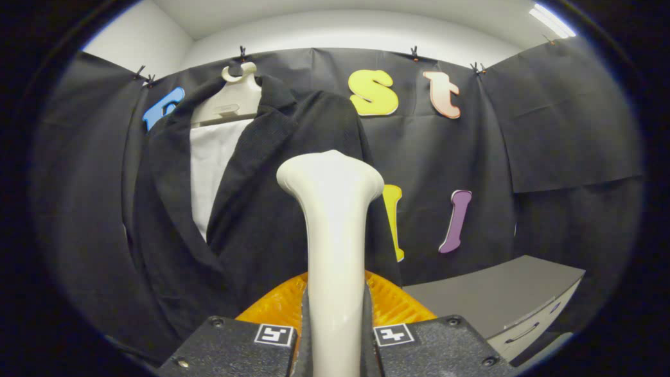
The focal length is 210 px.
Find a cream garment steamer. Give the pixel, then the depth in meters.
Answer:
[333, 245], 0.118 meters

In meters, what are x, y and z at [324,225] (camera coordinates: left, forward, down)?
(0.007, 0.125, 0.026)

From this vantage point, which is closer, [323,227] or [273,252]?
[323,227]

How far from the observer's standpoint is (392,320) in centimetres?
7.6

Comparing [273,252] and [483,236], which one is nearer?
[273,252]

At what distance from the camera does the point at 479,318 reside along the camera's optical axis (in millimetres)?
234

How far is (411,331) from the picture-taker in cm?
5.9

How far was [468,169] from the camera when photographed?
0.750 meters

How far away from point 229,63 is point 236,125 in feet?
2.578

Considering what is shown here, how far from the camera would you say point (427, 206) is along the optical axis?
2.355ft

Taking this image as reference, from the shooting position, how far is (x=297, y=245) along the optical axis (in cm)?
24.2

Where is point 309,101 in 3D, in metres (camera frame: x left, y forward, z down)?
(0.040, 0.296, -0.157)

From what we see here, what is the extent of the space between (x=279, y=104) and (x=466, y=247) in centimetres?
93.4

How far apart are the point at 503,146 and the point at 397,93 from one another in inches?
22.99

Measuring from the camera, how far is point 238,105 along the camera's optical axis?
291 millimetres

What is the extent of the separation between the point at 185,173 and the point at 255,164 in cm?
12.1

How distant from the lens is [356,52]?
2.437ft

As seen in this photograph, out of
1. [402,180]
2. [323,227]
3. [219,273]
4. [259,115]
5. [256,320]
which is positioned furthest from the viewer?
[402,180]

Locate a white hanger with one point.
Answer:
(231,106)

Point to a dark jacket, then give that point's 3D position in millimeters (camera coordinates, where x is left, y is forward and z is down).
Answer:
[269, 212], at (81, 245, 33)
